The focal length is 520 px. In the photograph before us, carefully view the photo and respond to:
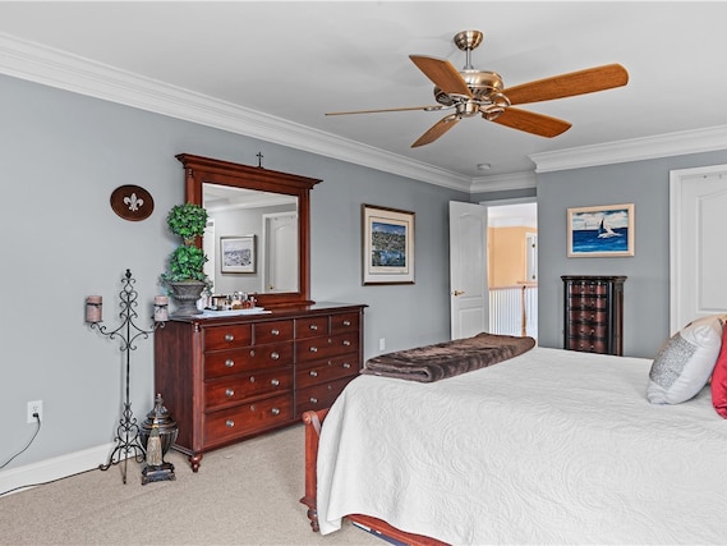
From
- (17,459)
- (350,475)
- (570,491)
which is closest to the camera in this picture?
(570,491)

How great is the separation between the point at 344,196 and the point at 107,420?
2754 mm

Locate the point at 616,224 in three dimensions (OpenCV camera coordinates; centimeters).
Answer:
(245, -47, 511)

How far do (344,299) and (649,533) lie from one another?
3.51 m

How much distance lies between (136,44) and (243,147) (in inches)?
50.7

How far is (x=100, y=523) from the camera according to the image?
2.38 m

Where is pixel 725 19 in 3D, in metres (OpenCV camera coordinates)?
(1.73, -1.21, 2.54)

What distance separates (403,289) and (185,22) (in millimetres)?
3635

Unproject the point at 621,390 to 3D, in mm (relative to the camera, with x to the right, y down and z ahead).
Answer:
(1048, 478, 2145)

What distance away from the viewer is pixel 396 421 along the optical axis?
6.98ft

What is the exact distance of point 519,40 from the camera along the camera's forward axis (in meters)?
2.71

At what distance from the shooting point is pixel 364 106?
3.73 m

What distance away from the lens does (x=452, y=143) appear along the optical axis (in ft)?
16.0

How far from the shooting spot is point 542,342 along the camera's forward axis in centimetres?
550

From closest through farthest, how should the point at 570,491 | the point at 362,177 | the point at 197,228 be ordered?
the point at 570,491 < the point at 197,228 < the point at 362,177

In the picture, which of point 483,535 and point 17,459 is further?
point 17,459

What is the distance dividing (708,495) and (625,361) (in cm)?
141

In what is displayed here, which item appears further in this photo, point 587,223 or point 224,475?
point 587,223

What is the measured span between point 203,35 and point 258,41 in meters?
0.28

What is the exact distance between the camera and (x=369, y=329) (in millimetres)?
5153

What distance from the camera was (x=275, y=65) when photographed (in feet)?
9.85

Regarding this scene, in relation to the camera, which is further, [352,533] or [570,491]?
[352,533]

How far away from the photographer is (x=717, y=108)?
13.0ft
